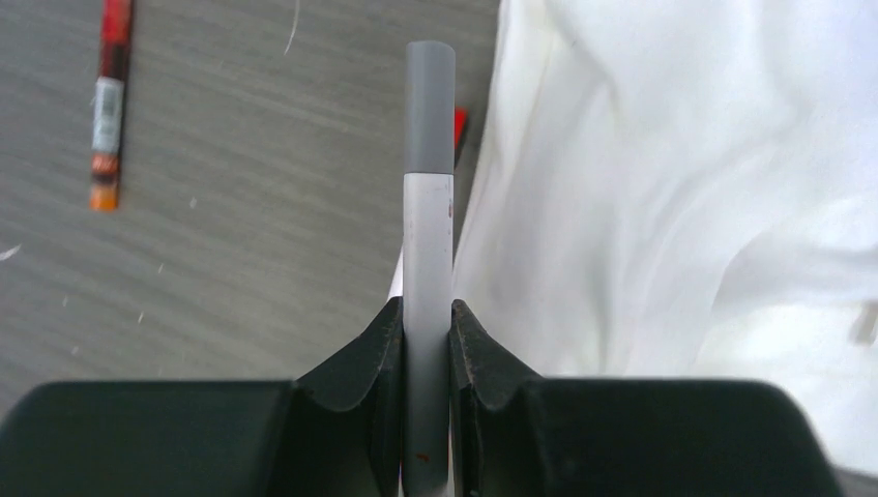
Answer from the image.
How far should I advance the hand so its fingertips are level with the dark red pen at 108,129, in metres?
0.088
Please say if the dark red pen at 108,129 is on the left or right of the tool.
left
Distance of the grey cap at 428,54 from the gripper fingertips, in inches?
3.1
